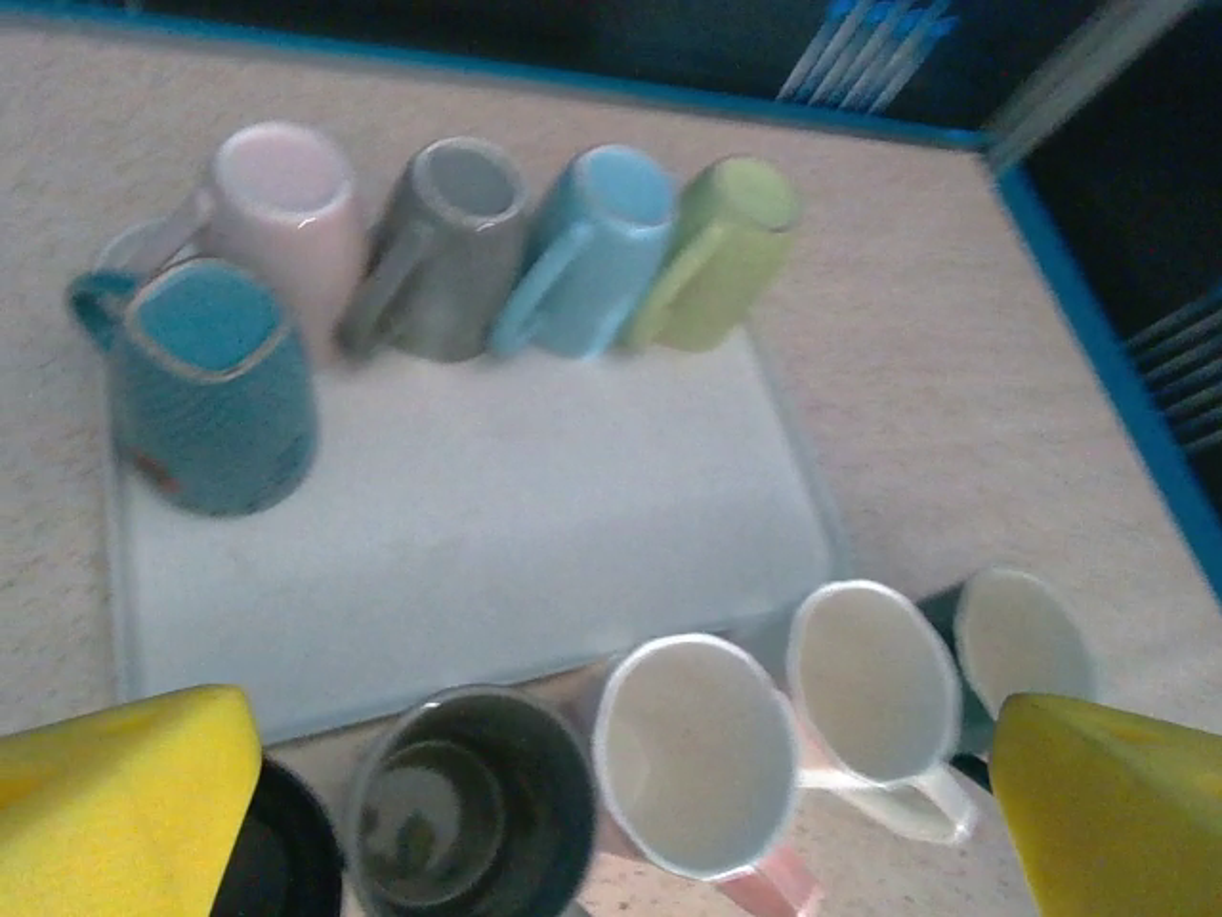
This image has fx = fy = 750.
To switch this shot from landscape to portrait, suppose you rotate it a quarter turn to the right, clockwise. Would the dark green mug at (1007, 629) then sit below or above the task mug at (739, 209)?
below

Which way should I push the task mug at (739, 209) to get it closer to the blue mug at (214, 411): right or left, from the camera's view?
left

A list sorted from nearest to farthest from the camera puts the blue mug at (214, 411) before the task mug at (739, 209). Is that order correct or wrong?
correct

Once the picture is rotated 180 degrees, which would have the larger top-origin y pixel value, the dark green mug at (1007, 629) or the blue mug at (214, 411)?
the blue mug

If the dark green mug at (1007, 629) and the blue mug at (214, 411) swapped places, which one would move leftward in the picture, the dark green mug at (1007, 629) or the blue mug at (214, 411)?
the dark green mug

